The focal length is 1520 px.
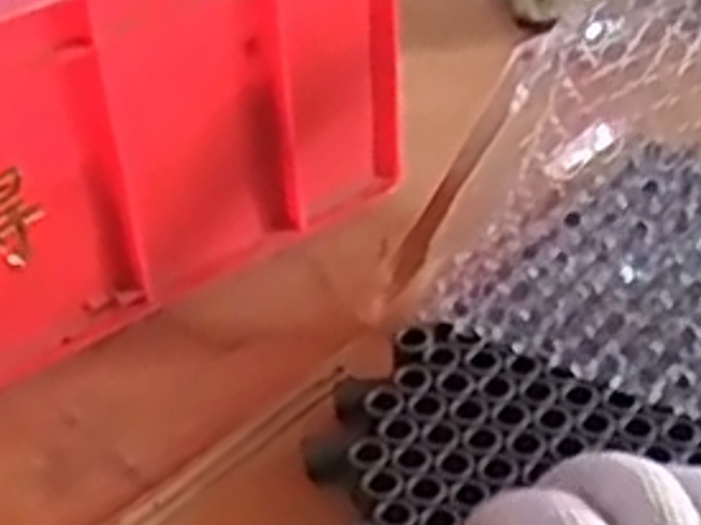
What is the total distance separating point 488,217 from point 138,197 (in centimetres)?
12.7

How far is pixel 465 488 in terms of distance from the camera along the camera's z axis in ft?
1.58

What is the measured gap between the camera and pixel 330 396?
0.53 m

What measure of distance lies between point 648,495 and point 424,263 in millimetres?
178

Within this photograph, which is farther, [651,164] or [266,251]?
[266,251]

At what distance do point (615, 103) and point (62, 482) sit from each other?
0.757 ft

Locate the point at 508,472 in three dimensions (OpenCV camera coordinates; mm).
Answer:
(51, 68, 487)

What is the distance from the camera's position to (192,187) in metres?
0.58

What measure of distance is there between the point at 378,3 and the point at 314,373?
14.5 cm

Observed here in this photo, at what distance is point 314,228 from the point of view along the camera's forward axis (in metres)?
0.62

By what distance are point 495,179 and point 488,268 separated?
37 mm

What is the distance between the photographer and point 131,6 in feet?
1.68

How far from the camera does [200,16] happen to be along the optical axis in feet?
1.75

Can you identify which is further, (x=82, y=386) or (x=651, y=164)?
(x=82, y=386)

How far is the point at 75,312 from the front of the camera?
0.57m

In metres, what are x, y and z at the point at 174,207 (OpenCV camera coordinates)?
(-0.065, -0.020, 0.571)

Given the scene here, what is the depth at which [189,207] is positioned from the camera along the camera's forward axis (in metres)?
0.58

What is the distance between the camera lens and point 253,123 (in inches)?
22.95

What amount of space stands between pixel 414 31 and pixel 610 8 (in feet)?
0.85

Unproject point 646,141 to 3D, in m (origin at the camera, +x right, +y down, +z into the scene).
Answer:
(0.099, -0.040, 0.502)
